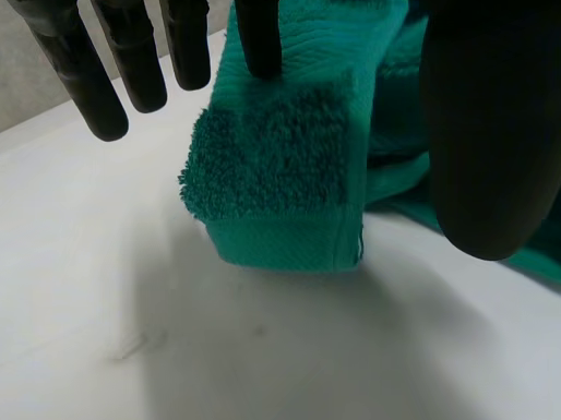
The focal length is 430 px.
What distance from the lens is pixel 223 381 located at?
6.17 inches

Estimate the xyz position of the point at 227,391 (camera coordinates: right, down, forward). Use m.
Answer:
(-0.019, 0.065, 0.154)

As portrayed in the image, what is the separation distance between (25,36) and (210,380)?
24.21 inches

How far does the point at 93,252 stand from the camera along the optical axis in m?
0.237

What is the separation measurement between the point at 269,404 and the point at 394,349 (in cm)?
4.8

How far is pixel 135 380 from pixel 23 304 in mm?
97

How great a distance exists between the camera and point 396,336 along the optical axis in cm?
15.6

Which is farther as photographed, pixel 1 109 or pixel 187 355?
pixel 1 109

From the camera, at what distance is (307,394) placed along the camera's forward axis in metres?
0.145

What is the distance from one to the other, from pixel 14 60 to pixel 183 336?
59.5 centimetres

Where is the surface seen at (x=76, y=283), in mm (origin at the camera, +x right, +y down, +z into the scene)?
(-107, 38, 219)

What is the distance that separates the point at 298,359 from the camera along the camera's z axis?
158mm

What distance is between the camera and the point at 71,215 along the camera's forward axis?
0.938ft

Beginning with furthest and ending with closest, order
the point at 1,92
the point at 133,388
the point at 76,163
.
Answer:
the point at 1,92, the point at 76,163, the point at 133,388

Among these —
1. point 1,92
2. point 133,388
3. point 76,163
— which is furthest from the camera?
point 1,92

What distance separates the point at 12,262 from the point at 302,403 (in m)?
0.209

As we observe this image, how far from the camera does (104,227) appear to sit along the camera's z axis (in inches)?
10.11

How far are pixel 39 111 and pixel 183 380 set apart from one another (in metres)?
0.610

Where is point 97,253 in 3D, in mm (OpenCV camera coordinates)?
(-102, 24, 235)

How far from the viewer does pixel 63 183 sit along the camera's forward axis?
13.32 inches

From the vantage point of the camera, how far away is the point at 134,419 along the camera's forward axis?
14.8 centimetres

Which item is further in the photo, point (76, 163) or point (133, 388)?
point (76, 163)

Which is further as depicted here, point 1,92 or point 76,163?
point 1,92
